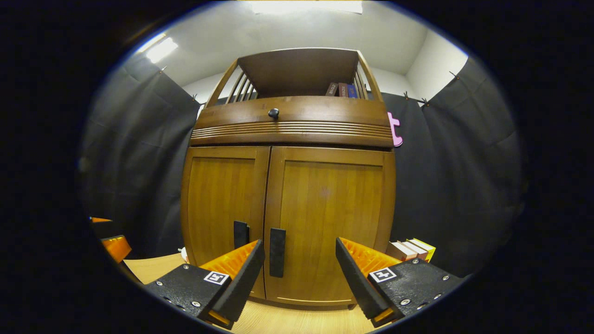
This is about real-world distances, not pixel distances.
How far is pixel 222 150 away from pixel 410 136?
1.134 metres

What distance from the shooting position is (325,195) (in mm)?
305

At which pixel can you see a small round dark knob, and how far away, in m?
(273, 112), 0.338 m

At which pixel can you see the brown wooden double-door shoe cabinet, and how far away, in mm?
(290, 186), 320 mm

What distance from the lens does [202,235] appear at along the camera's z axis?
33.1 centimetres

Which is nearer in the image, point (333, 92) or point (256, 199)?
point (256, 199)

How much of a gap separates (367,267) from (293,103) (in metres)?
0.415

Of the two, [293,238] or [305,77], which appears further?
[305,77]

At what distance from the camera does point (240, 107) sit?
389 millimetres

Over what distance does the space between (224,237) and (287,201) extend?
21.3 cm

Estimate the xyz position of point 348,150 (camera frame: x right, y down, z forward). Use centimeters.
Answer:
(11.0, -4.9, 30.8)

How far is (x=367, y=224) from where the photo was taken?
0.906 feet

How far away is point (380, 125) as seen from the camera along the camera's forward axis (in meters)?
0.317

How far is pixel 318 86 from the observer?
2.541 feet

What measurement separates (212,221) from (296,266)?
0.254 meters

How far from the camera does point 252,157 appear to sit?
34.4 centimetres

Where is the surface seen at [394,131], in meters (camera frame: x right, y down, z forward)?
(0.673, -0.317, 0.852)

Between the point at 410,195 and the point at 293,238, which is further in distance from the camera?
the point at 410,195

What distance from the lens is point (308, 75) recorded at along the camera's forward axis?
0.683 m
